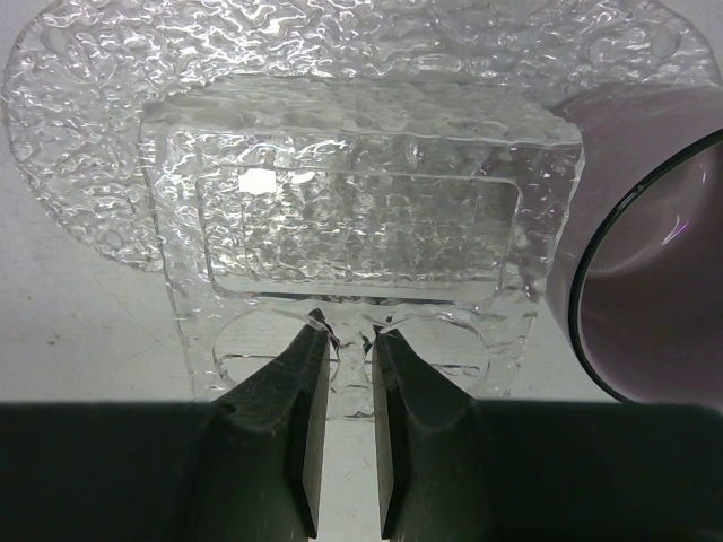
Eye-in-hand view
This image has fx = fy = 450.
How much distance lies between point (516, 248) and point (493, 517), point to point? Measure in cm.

~8.9 centimetres

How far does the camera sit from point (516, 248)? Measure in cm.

It's about 11.0 centimetres away.

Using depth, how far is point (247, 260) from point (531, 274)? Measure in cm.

They're about 7.3 centimetres apart.

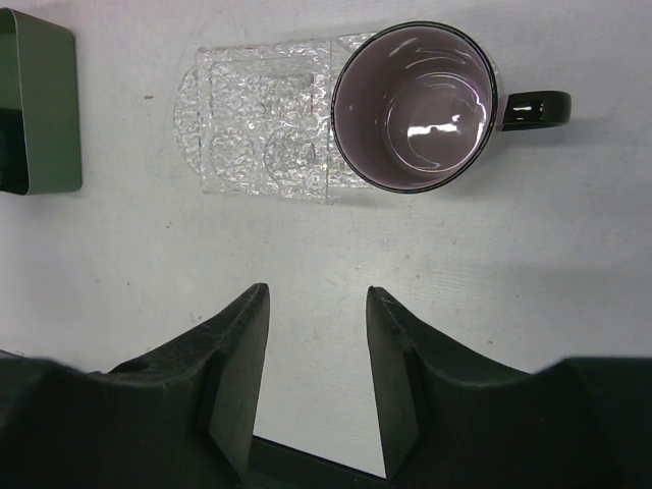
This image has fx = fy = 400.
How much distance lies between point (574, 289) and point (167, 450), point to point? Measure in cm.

~28.8 centimetres

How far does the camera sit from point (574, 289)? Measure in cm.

It's about 27.2 centimetres away.

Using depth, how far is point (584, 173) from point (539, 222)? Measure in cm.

They're about 4.1 centimetres apart.

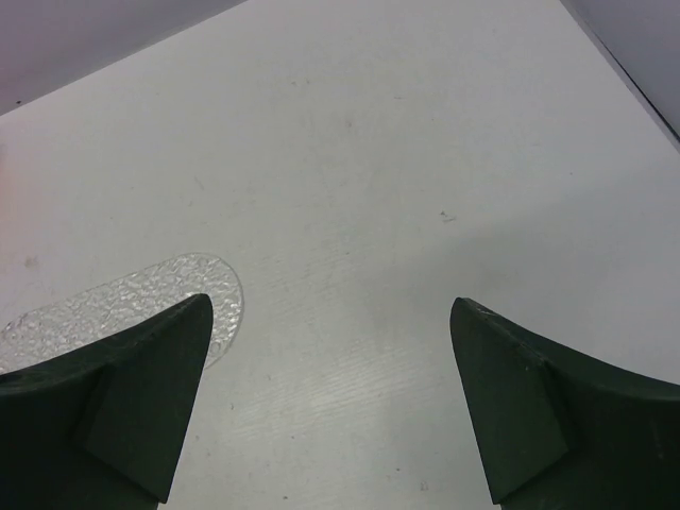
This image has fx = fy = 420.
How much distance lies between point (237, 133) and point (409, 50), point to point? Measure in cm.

~19.8 centimetres

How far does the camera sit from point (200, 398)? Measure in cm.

It's about 35.0 centimetres away.

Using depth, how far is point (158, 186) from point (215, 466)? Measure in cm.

They're about 28.6 centimetres apart.

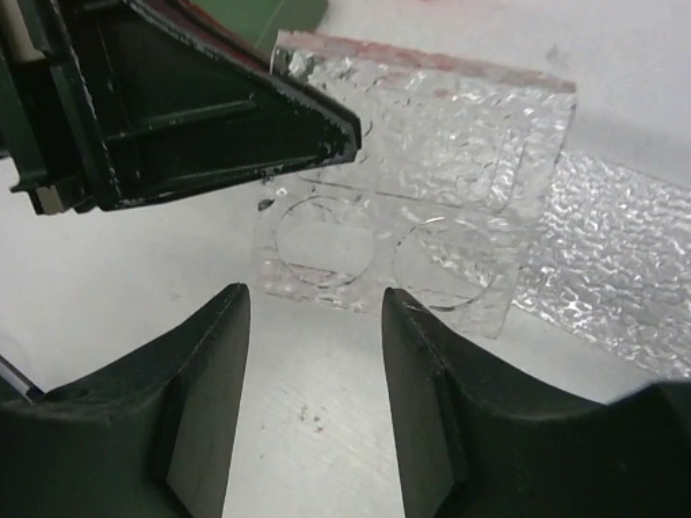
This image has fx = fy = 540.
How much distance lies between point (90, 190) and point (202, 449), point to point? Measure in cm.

~11.3 centimetres

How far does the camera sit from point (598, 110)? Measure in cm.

It's about 37.7 centimetres away.

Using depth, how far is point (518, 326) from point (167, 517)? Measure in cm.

They're about 33.0 centimetres apart.

